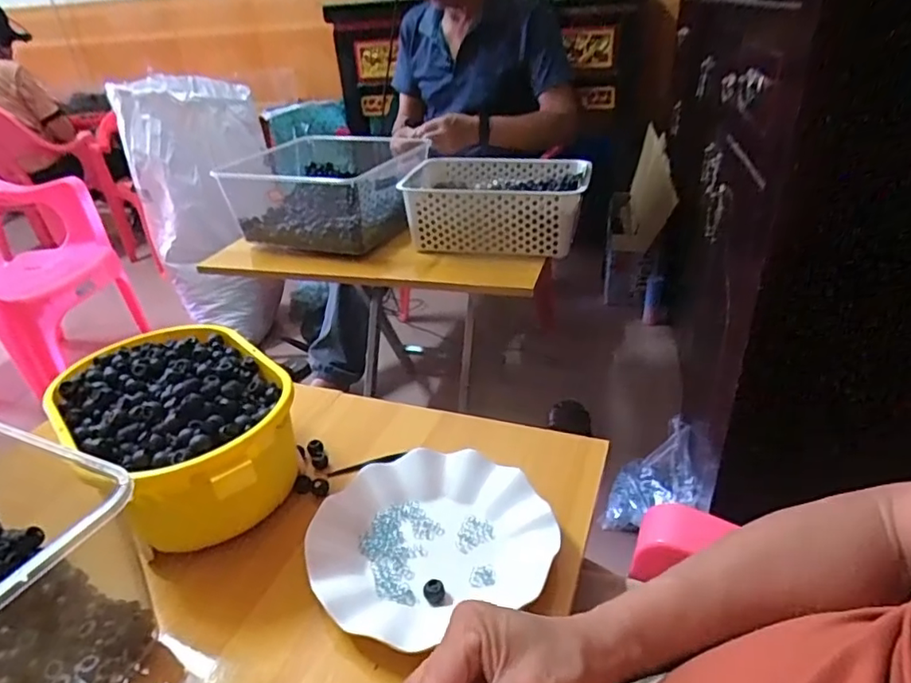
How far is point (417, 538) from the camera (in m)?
0.448
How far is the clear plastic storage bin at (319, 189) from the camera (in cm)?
108.9
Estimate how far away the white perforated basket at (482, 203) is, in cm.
104.4
